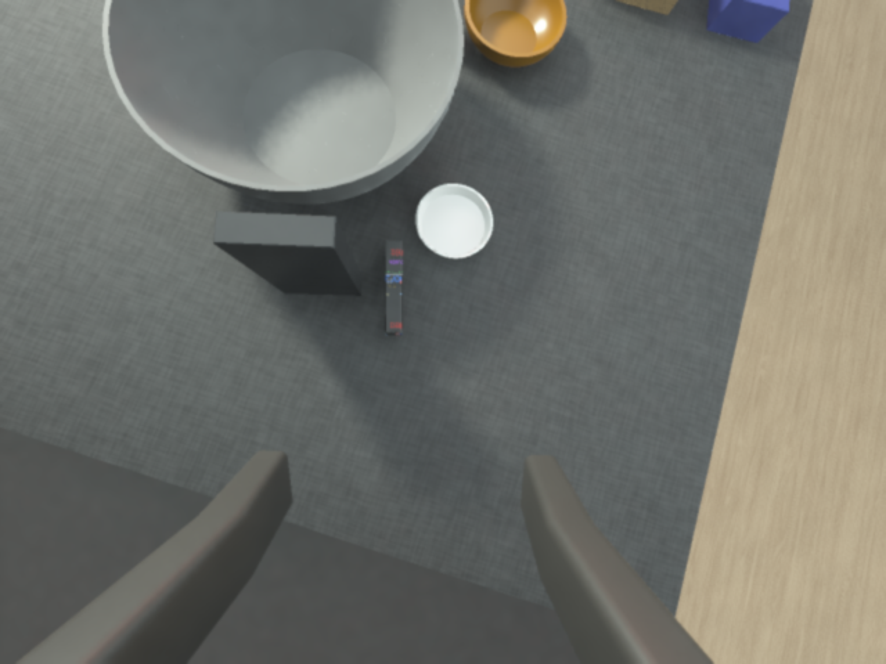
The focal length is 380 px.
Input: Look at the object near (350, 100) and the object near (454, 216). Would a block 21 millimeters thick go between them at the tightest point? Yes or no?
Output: yes
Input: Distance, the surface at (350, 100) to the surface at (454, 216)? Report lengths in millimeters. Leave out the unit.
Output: 153
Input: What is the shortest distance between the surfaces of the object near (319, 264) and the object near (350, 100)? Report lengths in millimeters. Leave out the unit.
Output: 29
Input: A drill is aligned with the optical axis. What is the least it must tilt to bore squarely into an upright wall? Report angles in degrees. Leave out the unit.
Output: 81
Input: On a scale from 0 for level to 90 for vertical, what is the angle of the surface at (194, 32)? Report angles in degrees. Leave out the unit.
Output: 59
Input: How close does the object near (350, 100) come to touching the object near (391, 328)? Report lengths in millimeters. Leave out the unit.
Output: 42
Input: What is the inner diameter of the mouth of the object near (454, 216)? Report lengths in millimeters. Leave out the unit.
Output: 68
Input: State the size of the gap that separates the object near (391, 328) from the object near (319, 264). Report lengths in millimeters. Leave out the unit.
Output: 23
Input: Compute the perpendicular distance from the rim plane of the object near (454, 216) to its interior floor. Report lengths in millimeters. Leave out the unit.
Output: 10
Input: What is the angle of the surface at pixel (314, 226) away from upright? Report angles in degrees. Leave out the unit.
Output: 90
